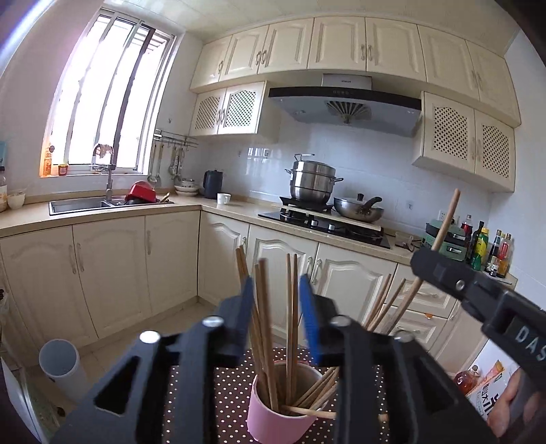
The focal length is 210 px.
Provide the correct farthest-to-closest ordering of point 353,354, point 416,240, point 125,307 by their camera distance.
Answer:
point 416,240 → point 125,307 → point 353,354

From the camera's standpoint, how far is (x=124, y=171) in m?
1.263

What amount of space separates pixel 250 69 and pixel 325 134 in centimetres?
74.0

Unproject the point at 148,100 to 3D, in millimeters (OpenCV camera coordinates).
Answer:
(-1038, -1050, 1253)

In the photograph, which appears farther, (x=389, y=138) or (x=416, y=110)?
(x=389, y=138)

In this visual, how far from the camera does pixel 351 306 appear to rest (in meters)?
0.938

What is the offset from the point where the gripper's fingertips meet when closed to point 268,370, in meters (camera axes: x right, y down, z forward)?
(-0.005, 0.095, 0.030)

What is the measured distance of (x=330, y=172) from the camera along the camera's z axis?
3.852 ft

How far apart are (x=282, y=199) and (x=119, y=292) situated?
41.68 inches

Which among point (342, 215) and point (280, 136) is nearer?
point (342, 215)

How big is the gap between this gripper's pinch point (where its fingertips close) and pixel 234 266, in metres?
1.158

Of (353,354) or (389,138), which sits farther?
(389,138)

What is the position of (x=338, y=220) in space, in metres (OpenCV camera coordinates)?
(0.326, -0.043, 1.037)

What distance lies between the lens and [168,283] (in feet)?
3.855

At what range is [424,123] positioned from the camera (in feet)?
2.759

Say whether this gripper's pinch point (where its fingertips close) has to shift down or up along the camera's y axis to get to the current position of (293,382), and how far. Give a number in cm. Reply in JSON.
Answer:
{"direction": "down", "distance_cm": 12.9}

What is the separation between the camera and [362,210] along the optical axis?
100.0 centimetres

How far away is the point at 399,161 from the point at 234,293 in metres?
1.414

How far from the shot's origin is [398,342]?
6.6cm

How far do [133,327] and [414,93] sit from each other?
219.9 cm

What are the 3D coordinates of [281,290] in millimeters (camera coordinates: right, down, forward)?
(36, 339, 1119)

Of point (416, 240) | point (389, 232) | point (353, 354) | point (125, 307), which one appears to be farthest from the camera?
point (389, 232)

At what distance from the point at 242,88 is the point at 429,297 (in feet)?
5.933

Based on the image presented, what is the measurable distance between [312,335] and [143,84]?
1.947m

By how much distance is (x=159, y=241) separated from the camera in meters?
1.062

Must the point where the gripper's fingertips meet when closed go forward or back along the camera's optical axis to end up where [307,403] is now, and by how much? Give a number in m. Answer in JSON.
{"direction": "forward", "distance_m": 0.026}

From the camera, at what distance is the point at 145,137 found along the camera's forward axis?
52.40 inches
